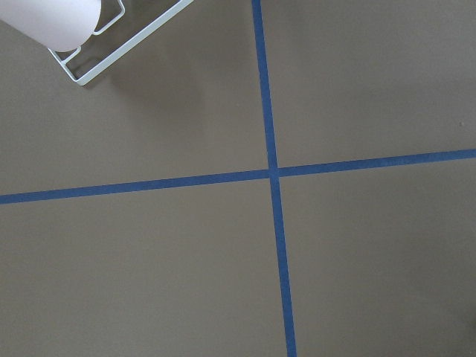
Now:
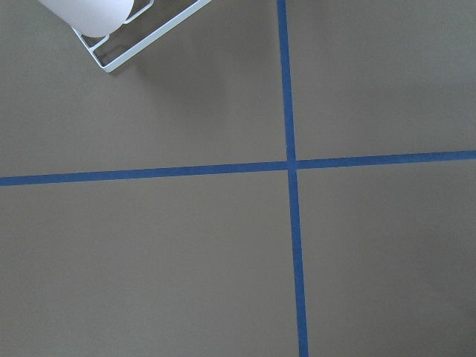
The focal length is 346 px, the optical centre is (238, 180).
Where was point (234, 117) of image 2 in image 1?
[213, 126]
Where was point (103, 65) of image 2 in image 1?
[76, 78]
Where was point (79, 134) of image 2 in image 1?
[55, 151]
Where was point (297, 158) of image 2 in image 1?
[279, 166]
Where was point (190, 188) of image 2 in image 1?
[171, 201]
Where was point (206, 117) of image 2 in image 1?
[184, 127]
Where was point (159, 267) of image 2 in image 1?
[143, 283]
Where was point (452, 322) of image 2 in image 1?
[442, 325]
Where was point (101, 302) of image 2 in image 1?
[85, 321]
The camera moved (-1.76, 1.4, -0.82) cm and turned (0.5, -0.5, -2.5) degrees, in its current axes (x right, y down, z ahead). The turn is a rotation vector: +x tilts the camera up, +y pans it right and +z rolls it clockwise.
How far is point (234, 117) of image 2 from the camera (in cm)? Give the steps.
Same point in image 1: (213, 126)
Lens distortion: small
Without the rotation = (213, 126) rotated by (-0.5, 0.5, 2.5) degrees = (218, 128)
Disparity in x = 218 − 234 = -16 px
Pixels from centre = 218 − 238 = -20 px
Depth = (focal length × move right − pixels from centre × move ahead) ÷ disparity = (346 × (-1.76) − (-20) × (-0.82)) ÷ (-16) = (-608.96 − 16.4) ÷ (-16) = -625.36 ÷ (-16) = 39.1 cm
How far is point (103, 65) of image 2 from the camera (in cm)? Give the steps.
Same point in image 1: (76, 78)
Lens distortion: small
Without the rotation = (76, 78) rotated by (-0.5, 0.5, 2.5) degrees = (85, 75)
Disparity in x = 85 − 103 = -18 px
Pixels from centre = 85 − 238 = -153 px
Depth = (focal length × move right − pixels from centre × move ahead) ÷ disparity = (346 × (-1.76) − (-153) × (-0.82)) ÷ (-18) = (-608.96 − 125.46) ÷ (-18) = -734.42 ÷ (-18) = 40.8 cm
